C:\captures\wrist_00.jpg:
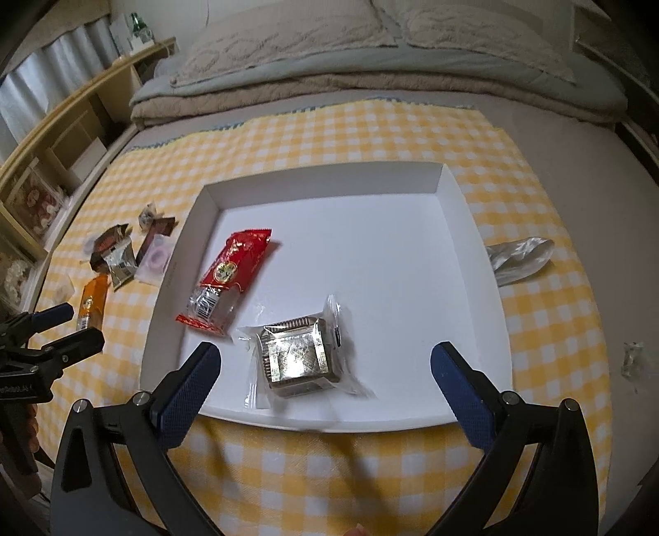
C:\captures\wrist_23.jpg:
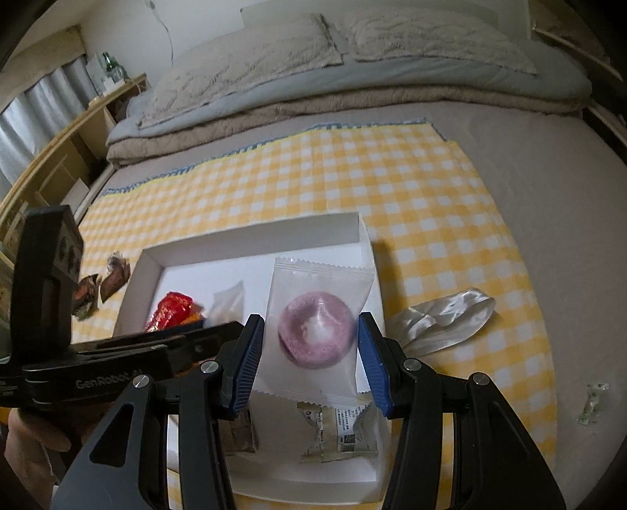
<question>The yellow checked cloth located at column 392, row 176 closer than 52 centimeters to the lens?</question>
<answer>Yes.</answer>
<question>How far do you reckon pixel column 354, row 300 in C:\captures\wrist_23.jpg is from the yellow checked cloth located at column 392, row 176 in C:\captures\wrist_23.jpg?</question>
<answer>25 centimeters.</answer>
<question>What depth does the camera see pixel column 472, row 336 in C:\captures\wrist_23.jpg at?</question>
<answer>18 centimeters.</answer>
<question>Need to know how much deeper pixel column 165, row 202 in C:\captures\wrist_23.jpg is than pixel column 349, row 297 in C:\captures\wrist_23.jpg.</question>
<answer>30 centimeters.</answer>
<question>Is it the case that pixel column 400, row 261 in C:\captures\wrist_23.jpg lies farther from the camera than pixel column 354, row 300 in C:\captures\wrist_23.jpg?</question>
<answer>Yes.</answer>
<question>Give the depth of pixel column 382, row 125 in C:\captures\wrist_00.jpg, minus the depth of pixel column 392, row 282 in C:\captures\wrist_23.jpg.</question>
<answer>14 centimeters.</answer>
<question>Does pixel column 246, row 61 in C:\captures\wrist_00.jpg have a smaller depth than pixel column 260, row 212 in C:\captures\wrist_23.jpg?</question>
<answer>No.</answer>
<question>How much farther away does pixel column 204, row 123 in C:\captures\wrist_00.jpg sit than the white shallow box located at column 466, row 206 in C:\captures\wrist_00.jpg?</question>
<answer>32 centimeters.</answer>
